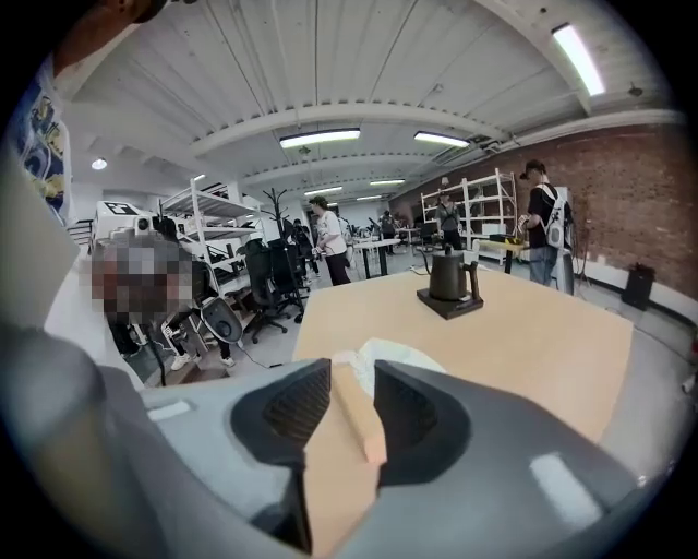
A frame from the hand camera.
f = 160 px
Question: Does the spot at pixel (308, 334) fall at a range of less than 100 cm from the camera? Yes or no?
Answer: Yes.

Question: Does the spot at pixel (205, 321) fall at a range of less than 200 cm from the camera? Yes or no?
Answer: Yes.

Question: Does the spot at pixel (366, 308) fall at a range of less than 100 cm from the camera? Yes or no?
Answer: Yes.

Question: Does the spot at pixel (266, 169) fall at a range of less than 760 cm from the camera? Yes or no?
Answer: Yes.

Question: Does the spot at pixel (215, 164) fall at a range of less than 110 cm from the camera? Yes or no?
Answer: No.

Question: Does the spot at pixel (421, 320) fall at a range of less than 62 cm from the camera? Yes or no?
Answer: Yes.

